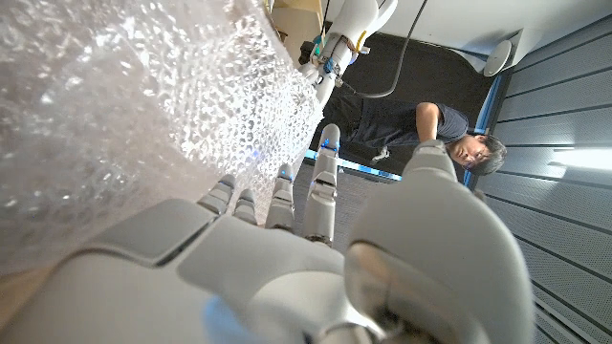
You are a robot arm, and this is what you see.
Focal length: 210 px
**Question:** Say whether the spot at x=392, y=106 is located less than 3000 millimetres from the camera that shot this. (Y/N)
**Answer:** Y

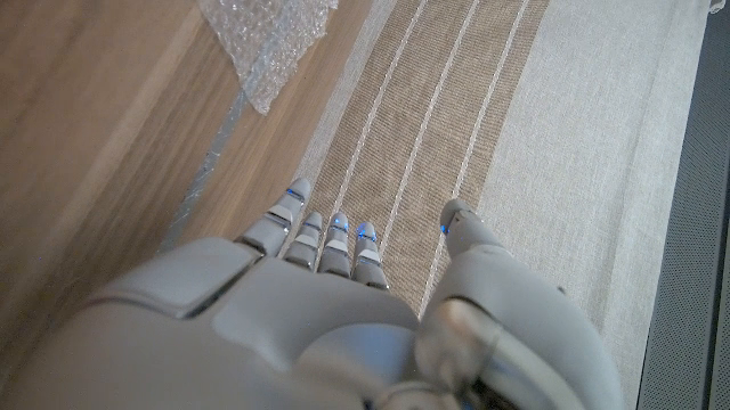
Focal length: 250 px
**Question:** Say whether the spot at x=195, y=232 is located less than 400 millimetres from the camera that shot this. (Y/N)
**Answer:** Y

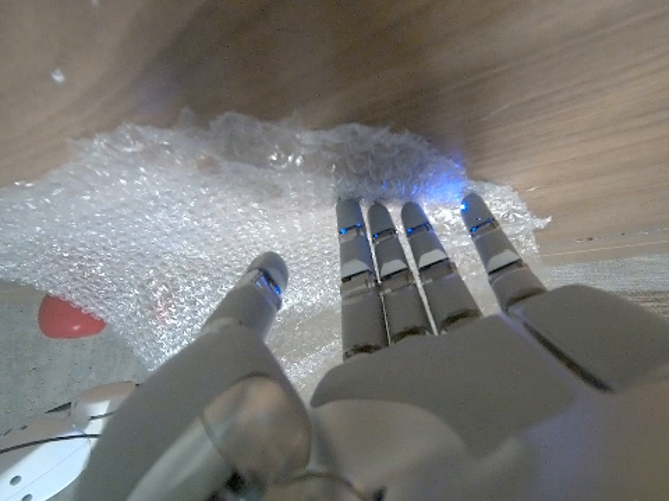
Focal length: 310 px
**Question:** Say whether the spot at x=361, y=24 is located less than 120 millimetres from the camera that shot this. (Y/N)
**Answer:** Y

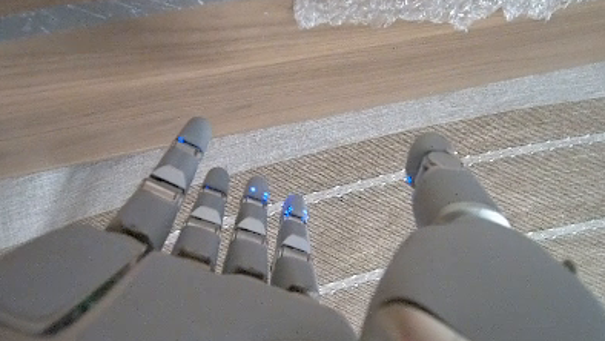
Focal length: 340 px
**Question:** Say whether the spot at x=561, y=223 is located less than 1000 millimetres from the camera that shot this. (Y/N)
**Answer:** Y

